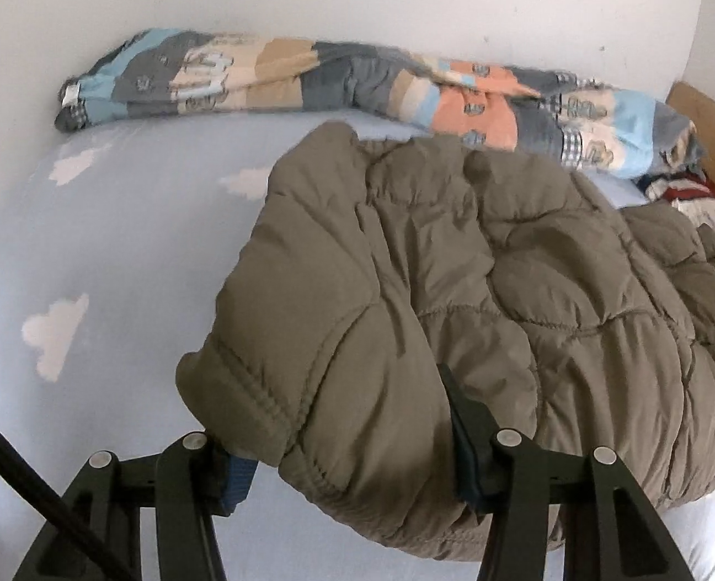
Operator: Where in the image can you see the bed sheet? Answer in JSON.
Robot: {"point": [77, 259]}
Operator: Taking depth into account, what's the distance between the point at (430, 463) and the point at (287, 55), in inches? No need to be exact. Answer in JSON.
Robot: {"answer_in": 29}
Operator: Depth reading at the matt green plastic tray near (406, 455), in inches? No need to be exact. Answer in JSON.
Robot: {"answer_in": null}
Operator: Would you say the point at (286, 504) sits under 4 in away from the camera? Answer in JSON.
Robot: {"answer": false}
